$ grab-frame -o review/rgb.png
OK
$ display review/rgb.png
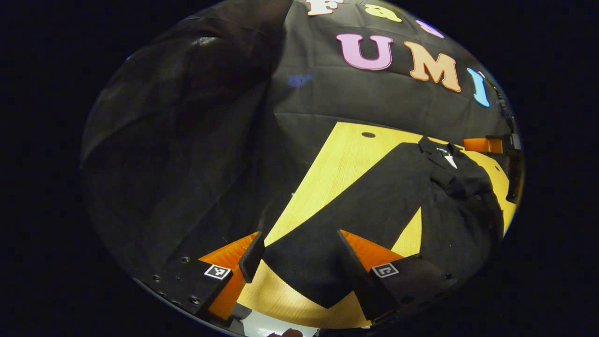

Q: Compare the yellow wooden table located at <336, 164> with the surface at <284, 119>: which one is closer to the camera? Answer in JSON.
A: {"estimate": "yellow wooden table located at <336, 164>"}
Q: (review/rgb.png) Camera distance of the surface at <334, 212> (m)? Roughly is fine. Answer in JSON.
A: {"estimate_m": 0.21}
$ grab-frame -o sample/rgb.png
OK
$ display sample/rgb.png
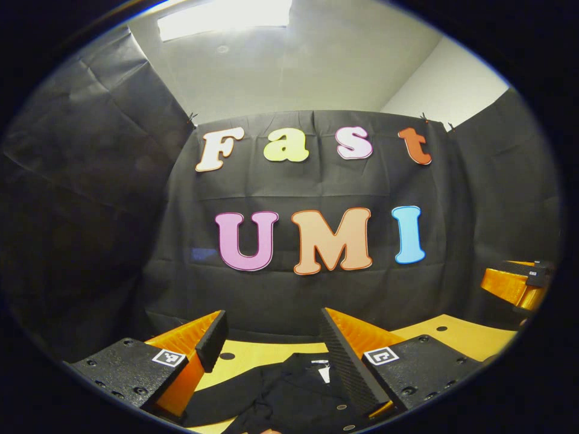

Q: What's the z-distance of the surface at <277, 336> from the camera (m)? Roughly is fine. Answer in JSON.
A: {"estimate_m": 0.70}
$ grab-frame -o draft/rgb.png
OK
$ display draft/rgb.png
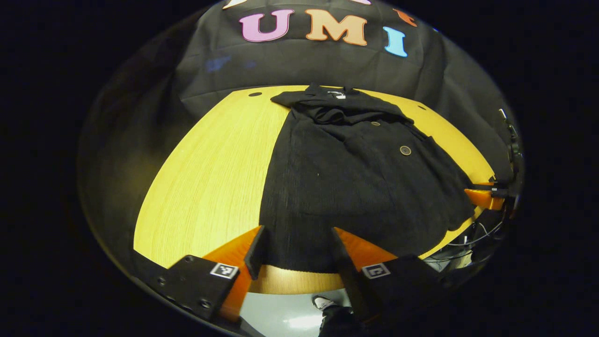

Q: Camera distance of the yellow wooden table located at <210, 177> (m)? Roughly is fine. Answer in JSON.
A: {"estimate_m": 0.19}
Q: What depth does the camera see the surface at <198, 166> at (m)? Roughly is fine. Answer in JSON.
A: {"estimate_m": 0.21}
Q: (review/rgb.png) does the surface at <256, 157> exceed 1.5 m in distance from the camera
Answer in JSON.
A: {"estimate": false}
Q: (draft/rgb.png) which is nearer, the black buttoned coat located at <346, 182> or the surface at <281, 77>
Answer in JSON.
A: {"estimate": "black buttoned coat located at <346, 182>"}
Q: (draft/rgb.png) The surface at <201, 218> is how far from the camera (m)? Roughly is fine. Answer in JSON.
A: {"estimate_m": 0.14}
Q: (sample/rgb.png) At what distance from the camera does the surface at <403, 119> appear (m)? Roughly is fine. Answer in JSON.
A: {"estimate_m": 0.83}
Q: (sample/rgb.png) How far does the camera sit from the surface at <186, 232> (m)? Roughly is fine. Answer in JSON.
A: {"estimate_m": 0.85}
